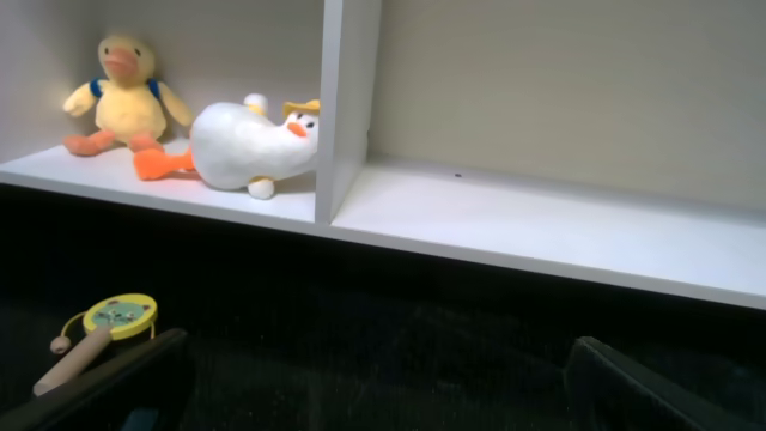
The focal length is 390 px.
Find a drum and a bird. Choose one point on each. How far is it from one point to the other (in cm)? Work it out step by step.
Drum: pixel (114, 317), depth ~ 30.3 cm
Bird: pixel (245, 143), depth ~ 32.8 cm
Gap in the image plane ~ 17.0 cm
Depth gap = 32.8 - 30.3 = 2.5 cm
Distance = sqrt(gap in the image plane**2 + depth gap**2) = sqrt(17.0**2 + 2.5**2) = 17.2 cm
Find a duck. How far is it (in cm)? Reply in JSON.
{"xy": [120, 97], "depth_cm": 39.8}
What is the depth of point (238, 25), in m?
0.408
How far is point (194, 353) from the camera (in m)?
0.303
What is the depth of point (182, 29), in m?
0.416
